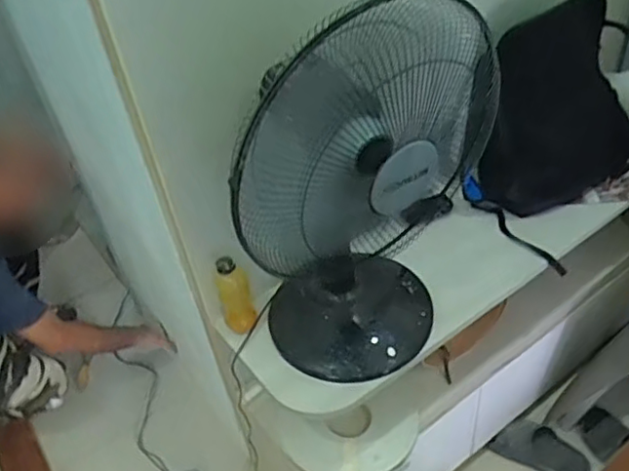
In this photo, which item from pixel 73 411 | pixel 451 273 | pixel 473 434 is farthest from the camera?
pixel 73 411

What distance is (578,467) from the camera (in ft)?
4.622

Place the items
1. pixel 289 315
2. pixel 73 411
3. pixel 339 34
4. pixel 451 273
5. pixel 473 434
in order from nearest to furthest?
pixel 339 34 → pixel 289 315 → pixel 451 273 → pixel 473 434 → pixel 73 411

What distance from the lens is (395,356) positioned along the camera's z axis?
104.0cm

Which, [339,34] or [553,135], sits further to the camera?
[553,135]

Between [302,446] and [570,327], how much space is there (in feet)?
2.259

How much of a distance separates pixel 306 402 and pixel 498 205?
0.570 metres

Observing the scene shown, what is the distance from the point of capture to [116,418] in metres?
1.694

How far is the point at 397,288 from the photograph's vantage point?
1.156 m

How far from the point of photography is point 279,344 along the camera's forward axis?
3.580 feet

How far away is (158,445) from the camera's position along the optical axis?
1.646 metres

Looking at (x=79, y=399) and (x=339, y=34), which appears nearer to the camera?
(x=339, y=34)

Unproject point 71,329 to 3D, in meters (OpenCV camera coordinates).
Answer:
(-0.567, 0.220, 1.495)

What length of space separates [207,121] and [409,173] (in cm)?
51.6

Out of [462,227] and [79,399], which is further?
[79,399]

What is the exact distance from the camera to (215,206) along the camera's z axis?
1.027m

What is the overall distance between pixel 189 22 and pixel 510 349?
36.07 inches

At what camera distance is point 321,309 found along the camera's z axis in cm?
109.1

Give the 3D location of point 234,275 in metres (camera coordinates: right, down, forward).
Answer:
(-0.136, 0.069, 1.082)

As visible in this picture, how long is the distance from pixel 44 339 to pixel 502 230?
3.460ft

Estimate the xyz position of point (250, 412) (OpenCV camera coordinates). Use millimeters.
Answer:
(-125, 347, 1220)

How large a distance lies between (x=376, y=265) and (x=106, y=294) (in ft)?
3.997

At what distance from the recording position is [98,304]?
2046 mm
